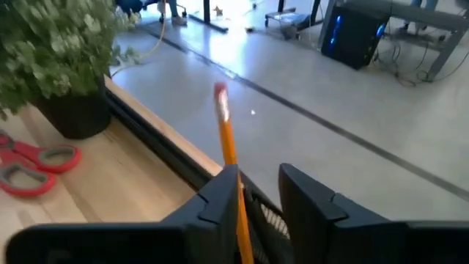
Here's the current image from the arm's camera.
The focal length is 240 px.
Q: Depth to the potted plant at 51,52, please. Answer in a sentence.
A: From the viewpoint of this photo, the potted plant at 51,52 is 7.8 inches away.
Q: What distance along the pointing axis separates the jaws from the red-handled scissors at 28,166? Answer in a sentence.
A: Looking down the gripper's axis, the fingertips are behind the red-handled scissors at 28,166 by 5.6 inches.
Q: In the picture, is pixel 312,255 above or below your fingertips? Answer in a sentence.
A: In the picture, pixel 312,255 is below the fingertips.
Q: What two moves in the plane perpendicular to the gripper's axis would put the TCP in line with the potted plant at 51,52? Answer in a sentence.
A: In the gripper's own frame, pointing the fingers straight at the potted plant at 51,52 calls for a shift of 6.6 inches left and 1.9 inches up.
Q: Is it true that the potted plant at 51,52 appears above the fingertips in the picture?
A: Yes.
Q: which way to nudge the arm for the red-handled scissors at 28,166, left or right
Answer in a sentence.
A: Aligning the TCP with the red-handled scissors at 28,166 requires a shift to the left.
